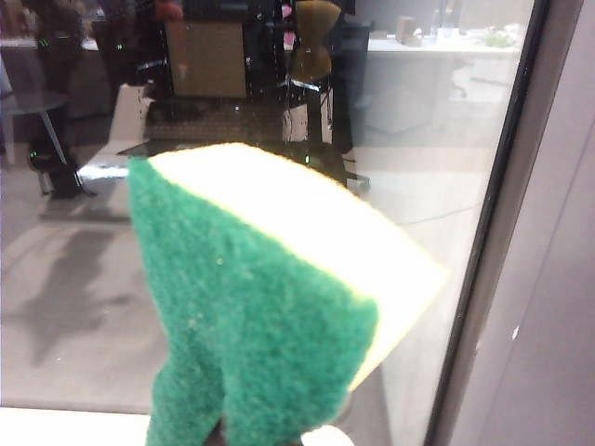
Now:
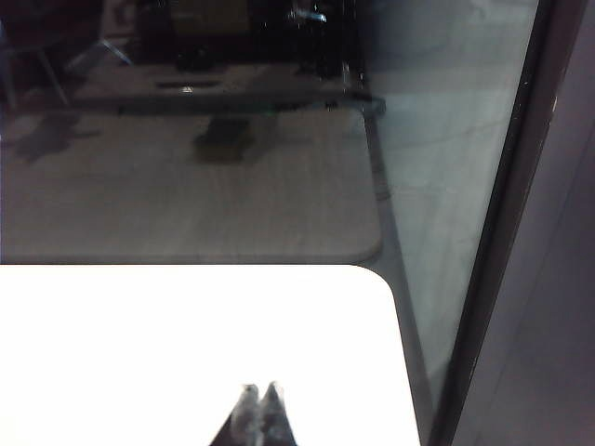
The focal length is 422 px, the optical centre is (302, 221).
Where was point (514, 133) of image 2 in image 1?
[453, 341]
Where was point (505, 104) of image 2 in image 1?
[446, 316]
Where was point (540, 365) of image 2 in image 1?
out of view
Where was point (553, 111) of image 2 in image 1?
[476, 347]
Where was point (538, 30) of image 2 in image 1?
[467, 280]
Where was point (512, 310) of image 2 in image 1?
out of view
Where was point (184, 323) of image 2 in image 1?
out of view
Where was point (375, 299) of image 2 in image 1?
out of view
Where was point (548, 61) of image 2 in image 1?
[473, 307]
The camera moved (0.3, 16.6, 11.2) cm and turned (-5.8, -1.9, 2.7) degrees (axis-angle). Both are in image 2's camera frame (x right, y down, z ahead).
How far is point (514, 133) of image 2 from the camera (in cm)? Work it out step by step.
Match in image 1: (453, 341)
Lens distortion: small
With the camera's turn undone = (453, 341) rotated by (5.8, 1.9, -2.7) degrees = (470, 290)
Disparity in y = 290 - 133 = 157 px
Pixels from centre = 290 - 221 = 69 px
Depth = (focal length * move down - pixels from centre * move ahead) / disparity = (422 * 16.6 - 69 * 11.2) / 157 = (7005.2 - 772.8) / 157 = 6232.4 / 157 = 39.7 cm
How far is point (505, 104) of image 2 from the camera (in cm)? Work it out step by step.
Match in image 1: (446, 316)
Lens distortion: small
With the camera's turn undone = (446, 316) rotated by (5.8, 1.9, -2.7) degrees = (463, 266)
Disparity in y = 266 - 104 = 162 px
Pixels from centre = 266 - 221 = 45 px
Depth = (focal length * move down - pixels from centre * move ahead) / disparity = (422 * 16.6 - 45 * 11.2) / 162 = (7005.2 - 504) / 162 = 6501.2 / 162 = 40.1 cm
